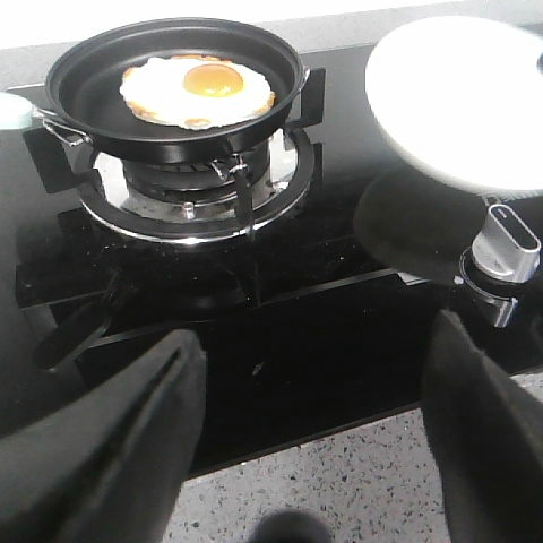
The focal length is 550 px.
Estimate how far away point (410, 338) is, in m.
0.321
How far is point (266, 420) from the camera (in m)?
0.283
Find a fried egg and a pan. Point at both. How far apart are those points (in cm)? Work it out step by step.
Fried egg: pixel (188, 91), depth ≈ 37.8 cm
Pan: pixel (91, 113), depth ≈ 37.2 cm
Difference in the image plane ≈ 6.5 cm
Depth difference = 37.8 − 37.2 = 0.6 cm
Total distance = √(difference in the image plane² + depth difference²) = √(6.5² + 0.6²) = 6.5 cm
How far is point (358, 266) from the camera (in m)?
0.362
